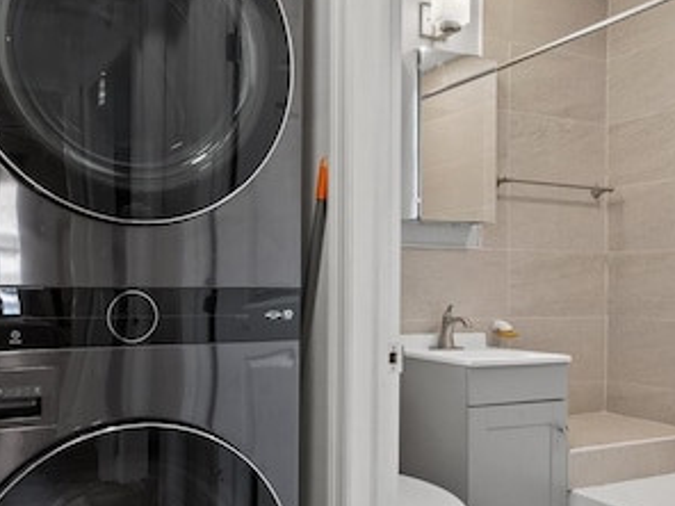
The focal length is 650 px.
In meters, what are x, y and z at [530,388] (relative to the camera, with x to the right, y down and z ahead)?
(0.69, 0.50, 2.52)

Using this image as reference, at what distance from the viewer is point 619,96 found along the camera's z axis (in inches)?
139

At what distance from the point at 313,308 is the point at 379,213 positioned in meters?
0.26

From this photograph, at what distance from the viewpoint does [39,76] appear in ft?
3.36

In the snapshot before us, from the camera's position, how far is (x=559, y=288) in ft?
11.0

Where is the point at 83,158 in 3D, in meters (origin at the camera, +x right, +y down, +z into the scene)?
(-0.43, -0.16, 1.05)

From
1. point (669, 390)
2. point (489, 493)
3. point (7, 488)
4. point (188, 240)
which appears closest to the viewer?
point (7, 488)

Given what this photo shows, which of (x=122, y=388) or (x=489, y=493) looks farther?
(x=489, y=493)

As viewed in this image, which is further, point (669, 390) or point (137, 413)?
point (669, 390)

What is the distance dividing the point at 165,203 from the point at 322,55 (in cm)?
47

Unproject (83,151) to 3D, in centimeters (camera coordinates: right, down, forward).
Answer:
(-43, -17, 105)

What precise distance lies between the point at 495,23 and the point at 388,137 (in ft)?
7.06

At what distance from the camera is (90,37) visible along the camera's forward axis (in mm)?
1070

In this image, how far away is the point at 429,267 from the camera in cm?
293

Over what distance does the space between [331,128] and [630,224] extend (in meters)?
2.57

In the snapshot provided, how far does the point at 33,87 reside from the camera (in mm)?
1014

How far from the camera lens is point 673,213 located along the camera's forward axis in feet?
10.8

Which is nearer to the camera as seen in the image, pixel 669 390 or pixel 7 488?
pixel 7 488

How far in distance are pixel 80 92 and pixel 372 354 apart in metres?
0.71

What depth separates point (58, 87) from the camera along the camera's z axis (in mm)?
1038

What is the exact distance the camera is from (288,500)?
123cm

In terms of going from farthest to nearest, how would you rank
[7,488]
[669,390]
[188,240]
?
[669,390] → [188,240] → [7,488]

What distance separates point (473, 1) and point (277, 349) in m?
2.41
